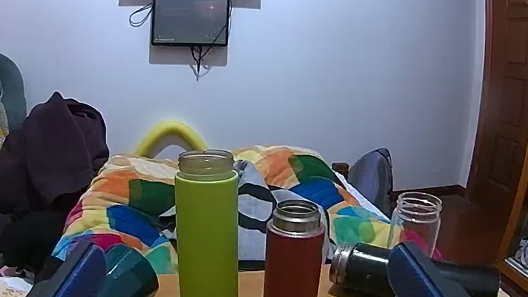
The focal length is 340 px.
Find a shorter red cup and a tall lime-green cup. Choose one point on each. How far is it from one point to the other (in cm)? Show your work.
Shorter red cup: pixel (295, 260), depth ≈ 31.8 cm
Tall lime-green cup: pixel (208, 238), depth ≈ 31.1 cm
Gap in the image plane ≈ 8.8 cm
Depth gap = 31.8 - 31.1 = 0.7 cm
Distance = √(gap in the image plane² + depth gap²) = √(8.8² + 0.7²) = 8.8 cm
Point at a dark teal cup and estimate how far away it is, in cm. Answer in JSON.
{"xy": [124, 285], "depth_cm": 30.7}
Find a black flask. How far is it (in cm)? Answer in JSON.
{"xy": [364, 270], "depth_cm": 35.6}
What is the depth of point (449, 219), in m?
2.004
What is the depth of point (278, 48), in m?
1.837
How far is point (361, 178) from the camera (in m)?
1.903
